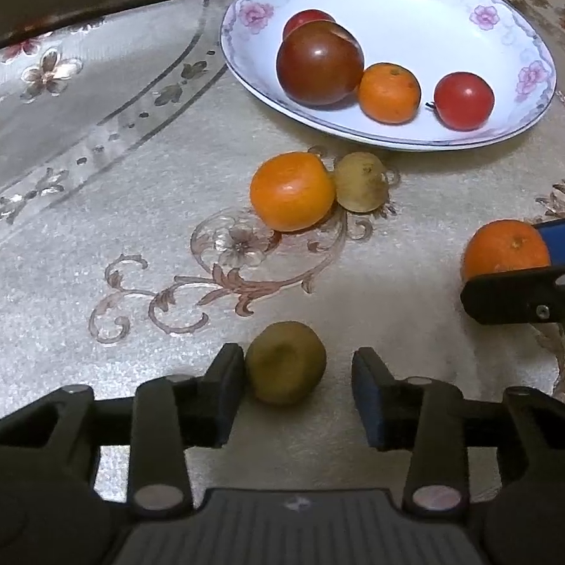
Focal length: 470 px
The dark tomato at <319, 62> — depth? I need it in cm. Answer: Somewhere near 20.0 cm.
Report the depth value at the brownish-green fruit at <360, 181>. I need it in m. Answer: I'd say 0.187 m.
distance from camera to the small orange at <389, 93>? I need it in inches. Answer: 8.1 in or so.
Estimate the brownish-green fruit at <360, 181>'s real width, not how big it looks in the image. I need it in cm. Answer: 2.1 cm, roughly.
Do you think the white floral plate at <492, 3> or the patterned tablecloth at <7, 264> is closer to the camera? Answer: I'd say the patterned tablecloth.
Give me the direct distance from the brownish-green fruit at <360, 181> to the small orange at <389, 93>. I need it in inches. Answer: Estimated: 2.0 in.
